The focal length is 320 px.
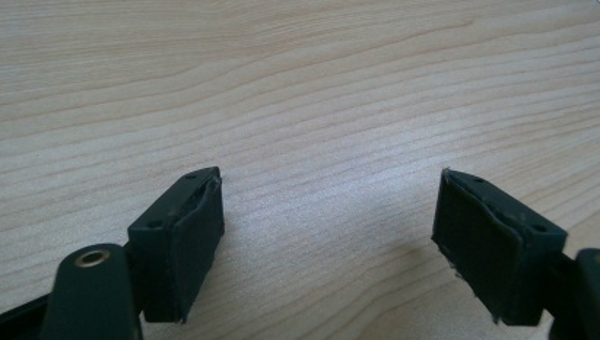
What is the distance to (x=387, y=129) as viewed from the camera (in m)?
0.135

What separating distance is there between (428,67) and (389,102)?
3.5cm

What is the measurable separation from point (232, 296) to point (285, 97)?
0.083 metres

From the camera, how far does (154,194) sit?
0.108 m

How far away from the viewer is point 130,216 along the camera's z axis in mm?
104

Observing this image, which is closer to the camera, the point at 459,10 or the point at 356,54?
the point at 356,54

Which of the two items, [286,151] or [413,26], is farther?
[413,26]

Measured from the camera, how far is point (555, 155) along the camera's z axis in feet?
0.453

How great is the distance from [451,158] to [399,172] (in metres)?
0.025

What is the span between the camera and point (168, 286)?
64mm

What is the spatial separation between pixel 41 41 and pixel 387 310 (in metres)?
0.179

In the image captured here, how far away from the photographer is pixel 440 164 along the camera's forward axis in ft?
0.423

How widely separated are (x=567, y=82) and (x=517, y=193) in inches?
3.32

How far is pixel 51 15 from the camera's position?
14.8cm

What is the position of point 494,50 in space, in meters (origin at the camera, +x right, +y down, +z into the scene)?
(0.106, -0.065, 0.171)

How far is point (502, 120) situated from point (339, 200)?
91 millimetres

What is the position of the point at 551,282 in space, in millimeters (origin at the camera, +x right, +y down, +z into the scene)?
(51, 23, 64)

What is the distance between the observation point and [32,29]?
5.58 inches

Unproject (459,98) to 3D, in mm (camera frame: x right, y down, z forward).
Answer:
(75, -34, 149)

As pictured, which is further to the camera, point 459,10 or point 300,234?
point 459,10

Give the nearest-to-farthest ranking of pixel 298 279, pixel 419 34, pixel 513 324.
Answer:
pixel 513 324
pixel 298 279
pixel 419 34

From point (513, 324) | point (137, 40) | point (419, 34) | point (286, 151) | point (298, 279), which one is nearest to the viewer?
point (513, 324)

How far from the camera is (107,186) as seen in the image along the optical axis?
0.354ft
